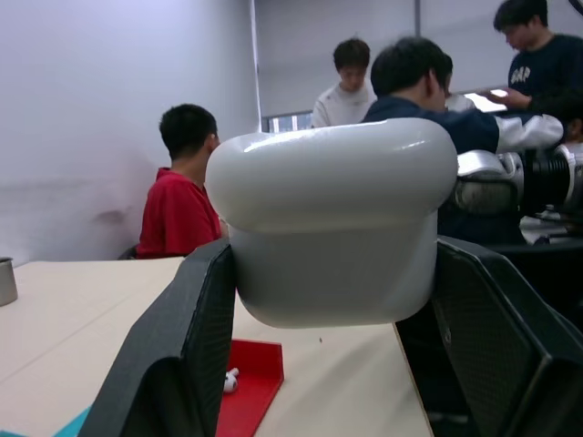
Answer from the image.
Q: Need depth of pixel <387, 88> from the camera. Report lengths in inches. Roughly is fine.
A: ~38 inches.
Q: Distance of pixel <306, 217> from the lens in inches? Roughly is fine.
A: ~3 inches.
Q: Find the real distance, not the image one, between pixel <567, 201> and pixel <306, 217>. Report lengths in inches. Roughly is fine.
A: ~14 inches.
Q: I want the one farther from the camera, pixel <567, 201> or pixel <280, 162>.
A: Pixel <567, 201>.
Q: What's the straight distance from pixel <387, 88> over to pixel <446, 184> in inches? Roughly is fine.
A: ~38 inches.
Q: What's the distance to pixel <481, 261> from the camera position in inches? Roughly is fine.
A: ~3 inches.
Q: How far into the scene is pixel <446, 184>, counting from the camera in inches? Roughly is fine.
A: ~3 inches.
